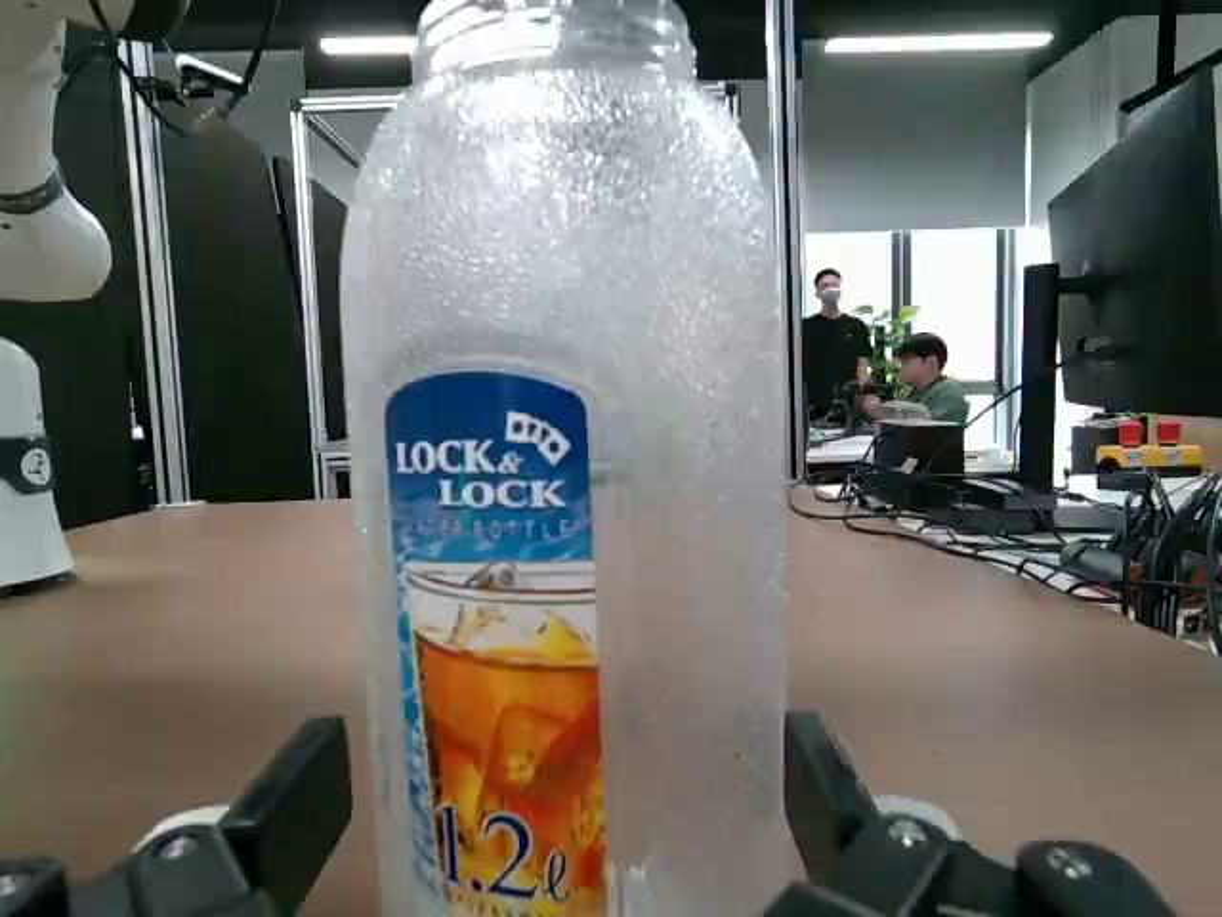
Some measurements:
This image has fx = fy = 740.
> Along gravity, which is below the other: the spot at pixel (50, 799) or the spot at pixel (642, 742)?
spot at pixel (50, 799)
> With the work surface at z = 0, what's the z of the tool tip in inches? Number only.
4.0
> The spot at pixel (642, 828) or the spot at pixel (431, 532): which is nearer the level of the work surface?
spot at pixel (642, 828)
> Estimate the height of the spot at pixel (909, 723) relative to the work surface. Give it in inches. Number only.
0.0
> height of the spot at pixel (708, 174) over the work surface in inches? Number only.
8.2
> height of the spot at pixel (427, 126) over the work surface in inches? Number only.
8.4
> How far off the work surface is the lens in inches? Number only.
6.7
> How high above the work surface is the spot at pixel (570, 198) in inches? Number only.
7.9
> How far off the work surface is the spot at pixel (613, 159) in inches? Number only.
8.2
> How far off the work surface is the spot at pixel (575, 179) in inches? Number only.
8.0
